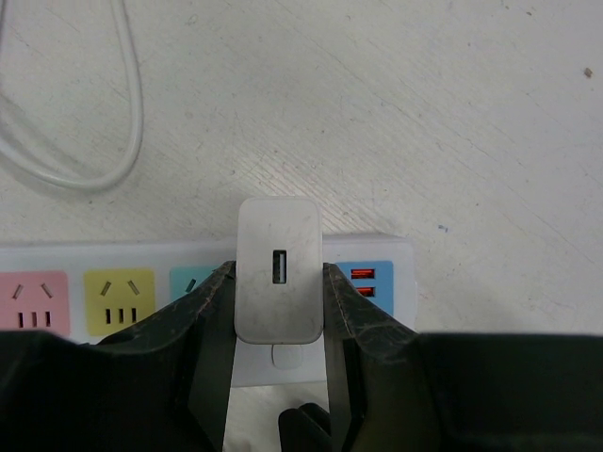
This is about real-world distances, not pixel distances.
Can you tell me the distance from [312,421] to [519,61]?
25.7cm

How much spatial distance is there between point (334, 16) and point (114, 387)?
0.757 feet

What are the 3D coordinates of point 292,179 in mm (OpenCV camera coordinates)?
(-1, -30, 223)

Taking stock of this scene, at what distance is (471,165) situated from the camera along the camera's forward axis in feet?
0.771

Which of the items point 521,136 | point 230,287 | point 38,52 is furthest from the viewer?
point 521,136

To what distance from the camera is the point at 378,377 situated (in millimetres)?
49

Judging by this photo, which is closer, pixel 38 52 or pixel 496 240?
pixel 38 52

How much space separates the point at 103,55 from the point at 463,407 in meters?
0.242

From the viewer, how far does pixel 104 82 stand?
207 millimetres

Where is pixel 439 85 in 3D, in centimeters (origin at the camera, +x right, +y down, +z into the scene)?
(9.1, -9.0, 22.9)

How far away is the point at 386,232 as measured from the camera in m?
0.231

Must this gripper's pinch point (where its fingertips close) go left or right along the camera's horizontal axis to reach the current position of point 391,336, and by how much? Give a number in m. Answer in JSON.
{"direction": "right", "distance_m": 0.025}

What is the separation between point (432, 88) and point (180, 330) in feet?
0.709

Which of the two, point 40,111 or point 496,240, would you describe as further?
point 496,240

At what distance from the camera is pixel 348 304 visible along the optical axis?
9.7 centimetres

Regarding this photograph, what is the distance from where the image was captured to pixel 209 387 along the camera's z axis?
0.093 meters

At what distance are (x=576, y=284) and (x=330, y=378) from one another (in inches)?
9.11

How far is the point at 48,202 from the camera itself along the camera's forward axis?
0.681 ft

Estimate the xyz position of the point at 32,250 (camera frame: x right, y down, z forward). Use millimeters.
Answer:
(-129, 11, 180)

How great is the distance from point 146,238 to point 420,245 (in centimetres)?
16.7

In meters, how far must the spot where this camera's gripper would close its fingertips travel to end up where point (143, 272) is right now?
0.080

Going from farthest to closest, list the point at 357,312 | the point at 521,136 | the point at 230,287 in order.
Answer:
the point at 521,136
the point at 230,287
the point at 357,312

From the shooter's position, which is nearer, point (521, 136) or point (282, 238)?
point (282, 238)

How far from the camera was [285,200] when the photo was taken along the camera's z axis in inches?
5.55

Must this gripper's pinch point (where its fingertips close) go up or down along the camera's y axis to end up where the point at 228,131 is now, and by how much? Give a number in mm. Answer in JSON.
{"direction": "up", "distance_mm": 74}

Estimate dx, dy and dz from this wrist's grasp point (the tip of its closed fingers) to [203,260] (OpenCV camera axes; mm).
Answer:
(-42, -1, 41)

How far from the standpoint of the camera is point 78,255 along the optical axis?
183 mm
